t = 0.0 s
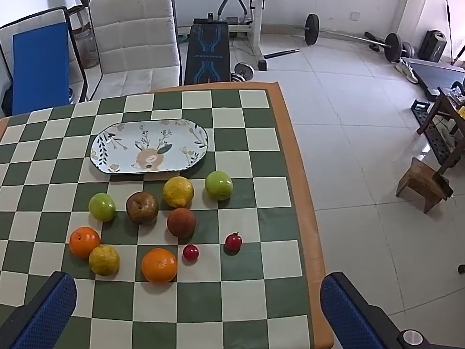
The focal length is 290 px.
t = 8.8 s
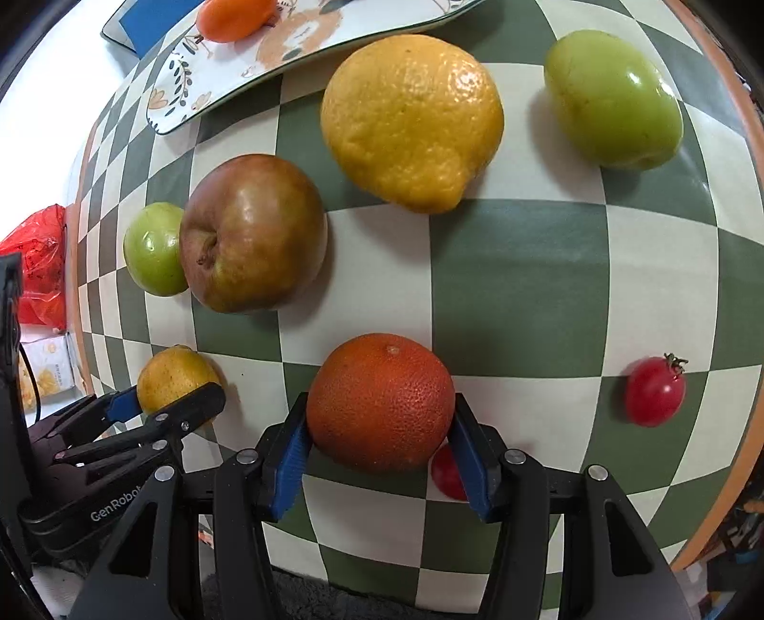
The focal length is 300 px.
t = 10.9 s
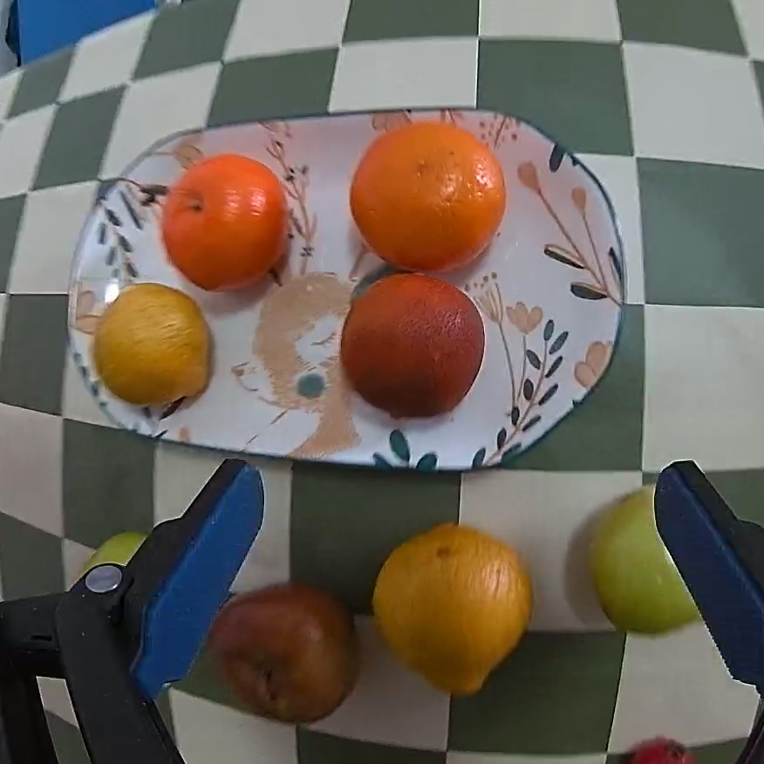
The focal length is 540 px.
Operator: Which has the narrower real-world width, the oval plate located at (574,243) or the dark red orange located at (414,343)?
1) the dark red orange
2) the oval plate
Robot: 1
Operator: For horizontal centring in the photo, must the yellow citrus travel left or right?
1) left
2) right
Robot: 2
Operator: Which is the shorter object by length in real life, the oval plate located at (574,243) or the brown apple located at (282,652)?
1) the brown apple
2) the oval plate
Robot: 1
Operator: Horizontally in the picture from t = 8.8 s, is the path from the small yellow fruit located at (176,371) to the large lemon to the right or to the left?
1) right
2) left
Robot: 1
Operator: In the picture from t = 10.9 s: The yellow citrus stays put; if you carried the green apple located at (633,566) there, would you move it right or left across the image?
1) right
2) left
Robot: 2
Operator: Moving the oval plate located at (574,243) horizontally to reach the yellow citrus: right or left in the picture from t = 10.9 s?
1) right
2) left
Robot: 2
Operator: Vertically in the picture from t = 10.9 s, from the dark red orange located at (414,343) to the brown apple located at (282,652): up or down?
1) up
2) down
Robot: 2
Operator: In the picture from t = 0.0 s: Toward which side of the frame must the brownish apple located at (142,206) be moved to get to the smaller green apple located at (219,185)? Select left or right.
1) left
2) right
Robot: 2
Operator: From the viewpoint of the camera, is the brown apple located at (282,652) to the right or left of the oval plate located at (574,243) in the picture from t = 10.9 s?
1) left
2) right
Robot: 1
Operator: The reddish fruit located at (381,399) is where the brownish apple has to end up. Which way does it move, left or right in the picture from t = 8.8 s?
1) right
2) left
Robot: 1
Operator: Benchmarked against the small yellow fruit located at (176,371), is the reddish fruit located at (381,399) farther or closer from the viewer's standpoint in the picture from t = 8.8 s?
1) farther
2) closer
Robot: 2
